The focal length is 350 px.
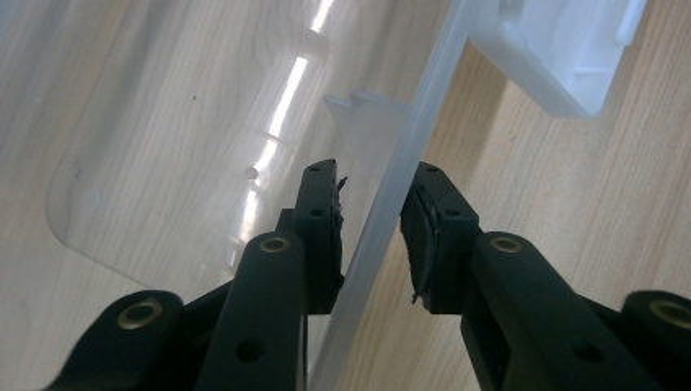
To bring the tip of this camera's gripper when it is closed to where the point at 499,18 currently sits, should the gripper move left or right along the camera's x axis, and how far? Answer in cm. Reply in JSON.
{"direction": "right", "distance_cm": 2.3}

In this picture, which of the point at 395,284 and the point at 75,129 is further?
the point at 75,129

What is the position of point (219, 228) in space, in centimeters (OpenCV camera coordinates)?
(-6.1, 1.7, 17.2)

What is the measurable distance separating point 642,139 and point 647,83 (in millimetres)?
24

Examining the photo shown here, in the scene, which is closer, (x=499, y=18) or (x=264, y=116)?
(x=499, y=18)

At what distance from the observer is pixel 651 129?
0.484ft

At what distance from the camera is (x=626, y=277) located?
0.143 metres

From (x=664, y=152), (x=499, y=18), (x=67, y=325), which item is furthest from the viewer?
(x=67, y=325)

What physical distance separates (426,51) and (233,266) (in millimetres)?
138

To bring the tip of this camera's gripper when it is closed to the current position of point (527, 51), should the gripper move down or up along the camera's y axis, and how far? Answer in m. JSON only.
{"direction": "up", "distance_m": 0.039}

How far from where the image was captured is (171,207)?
0.177 metres

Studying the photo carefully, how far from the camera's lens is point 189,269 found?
0.172 metres

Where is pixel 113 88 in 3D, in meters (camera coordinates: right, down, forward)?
(-0.125, -0.058, 0.190)

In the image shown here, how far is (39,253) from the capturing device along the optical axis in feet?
0.613

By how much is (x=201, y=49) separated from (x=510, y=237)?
0.177 m

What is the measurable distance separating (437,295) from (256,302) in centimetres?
4.4

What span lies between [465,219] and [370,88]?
106 mm

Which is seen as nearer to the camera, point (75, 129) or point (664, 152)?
point (664, 152)

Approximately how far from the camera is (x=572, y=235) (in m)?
0.148

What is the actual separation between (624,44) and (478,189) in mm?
72

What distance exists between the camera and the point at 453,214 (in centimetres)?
8.2

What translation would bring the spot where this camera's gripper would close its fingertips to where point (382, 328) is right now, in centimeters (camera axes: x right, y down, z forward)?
(0.6, 5.2, 4.3)

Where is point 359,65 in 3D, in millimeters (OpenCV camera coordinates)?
(8, -62, 170)

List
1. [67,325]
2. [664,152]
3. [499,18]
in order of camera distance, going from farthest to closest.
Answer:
1. [67,325]
2. [664,152]
3. [499,18]

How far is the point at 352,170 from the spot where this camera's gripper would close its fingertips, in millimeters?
56

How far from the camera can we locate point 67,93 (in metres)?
0.194

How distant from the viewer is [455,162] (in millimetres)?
158
